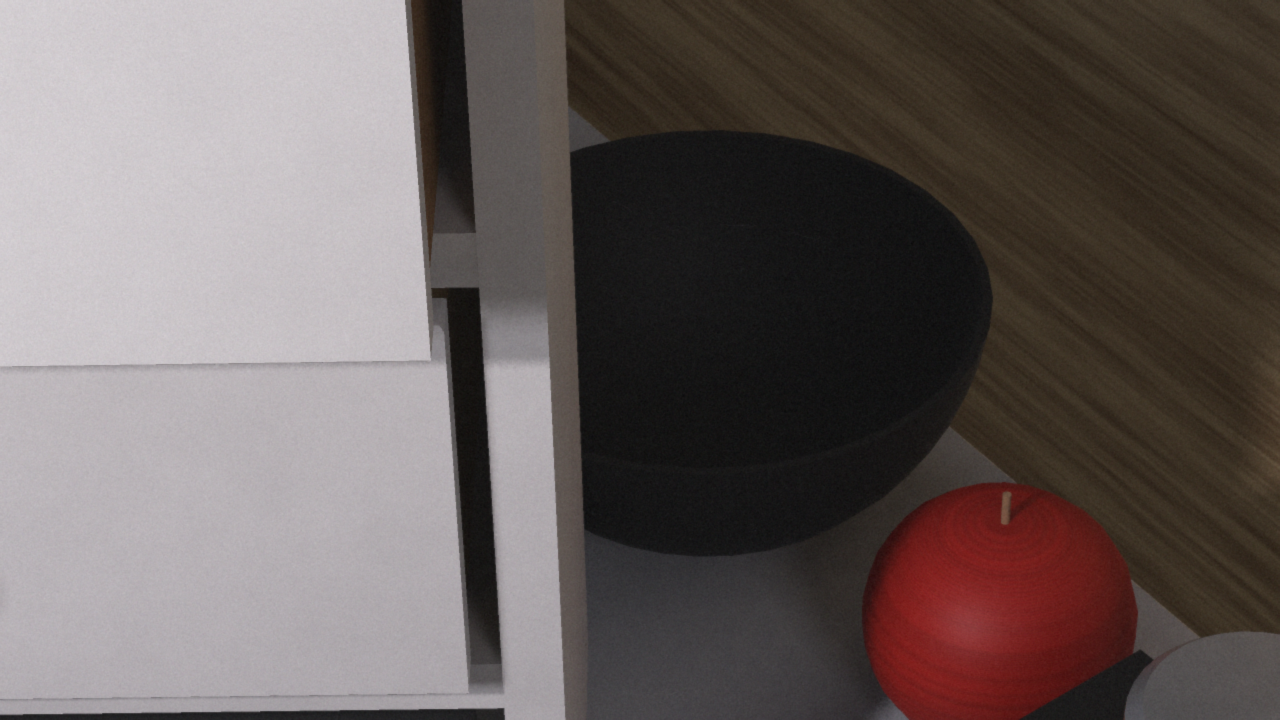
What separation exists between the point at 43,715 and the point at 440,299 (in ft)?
0.611

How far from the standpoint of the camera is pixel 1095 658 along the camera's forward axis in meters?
0.940

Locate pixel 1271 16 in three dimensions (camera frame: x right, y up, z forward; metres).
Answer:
(0.211, 0.115, 1.120)

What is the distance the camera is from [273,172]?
2.160 feet

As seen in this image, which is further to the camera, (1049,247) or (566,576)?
(1049,247)

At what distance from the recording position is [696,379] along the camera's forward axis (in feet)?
3.641

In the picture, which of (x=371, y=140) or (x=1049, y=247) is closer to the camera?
(x=371, y=140)

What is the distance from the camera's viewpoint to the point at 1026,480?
136.1 centimetres

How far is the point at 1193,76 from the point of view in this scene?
3.833 ft

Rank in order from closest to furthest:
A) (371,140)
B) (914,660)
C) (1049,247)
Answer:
(371,140) < (914,660) < (1049,247)

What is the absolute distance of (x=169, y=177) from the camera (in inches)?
25.95

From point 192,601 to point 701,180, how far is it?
1.236 feet

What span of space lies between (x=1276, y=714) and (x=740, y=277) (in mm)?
345

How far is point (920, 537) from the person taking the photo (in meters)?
0.952

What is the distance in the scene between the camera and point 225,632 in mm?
782

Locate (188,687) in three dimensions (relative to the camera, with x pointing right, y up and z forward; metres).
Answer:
(-0.107, -0.078, 0.793)

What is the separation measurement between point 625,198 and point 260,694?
0.353m
